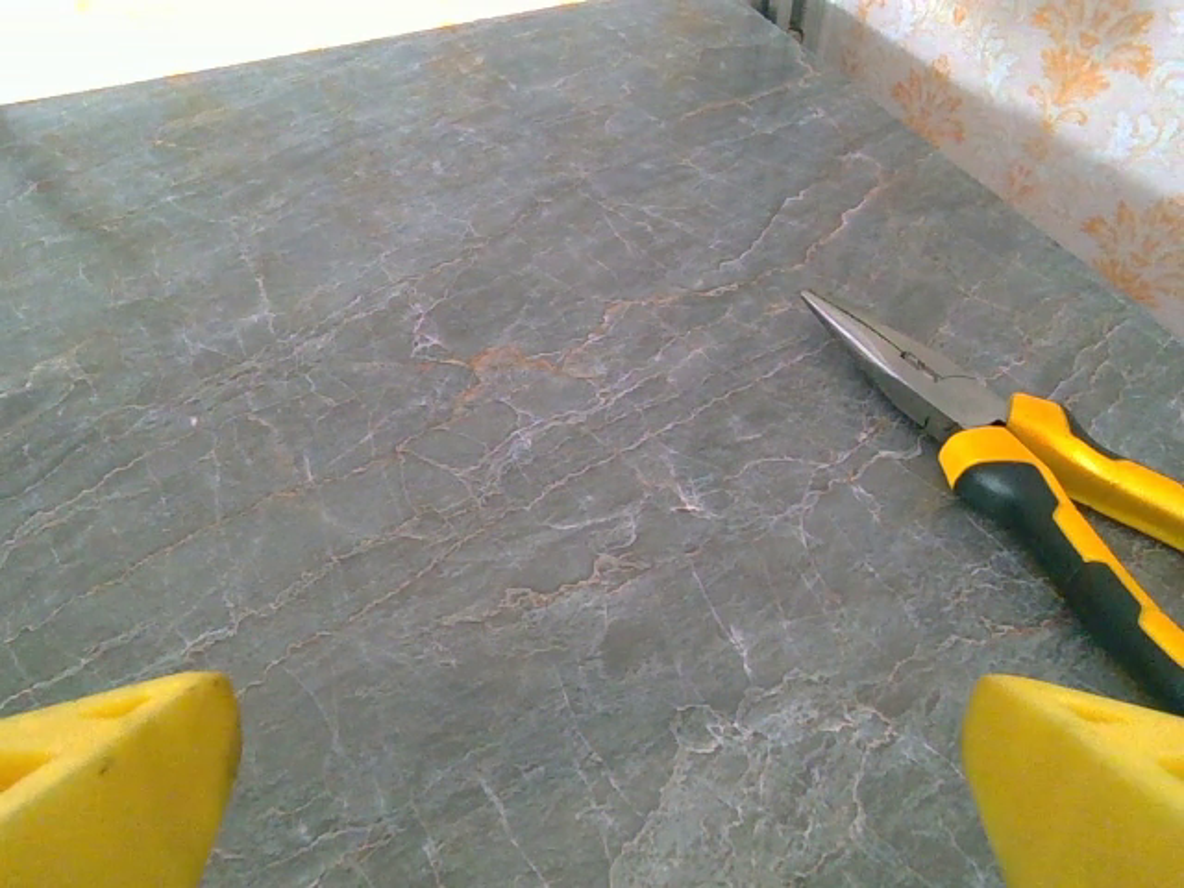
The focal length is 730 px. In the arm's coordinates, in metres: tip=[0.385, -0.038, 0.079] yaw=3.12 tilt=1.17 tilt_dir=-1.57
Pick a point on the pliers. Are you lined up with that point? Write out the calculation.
Pliers: pixel (1018, 457)
Going straight down, the gripper lands at: (622, 828)
Offset right in the picture ≈ 0.098 m
Offset up in the picture ≈ 0.075 m
Picture right, in the arm's axes = (cos(yaw), sin(yaw)) = (cos(3.12), sin(3.12)) = (-1.000, 0.022)
Picture up, in the arm's axes = (-sin(yaw), cos(yaw)) = (-0.022, -1.000)
Move = offset right * picture right + offset up * picture up = 0.098 * (-1.000, 0.022) + 0.075 * (-0.022, -1.000) = (-0.100, -0.073) m
New position = tip + move = (0.385, -0.038) + (-0.100, -0.073) = (0.285, -0.111) m
Length of the move = sqrt((-0.100)^2 + (-0.073)^2) = 0.124 m
Lined up (within 0.02 m)? 0.124 >= 0.02, so no
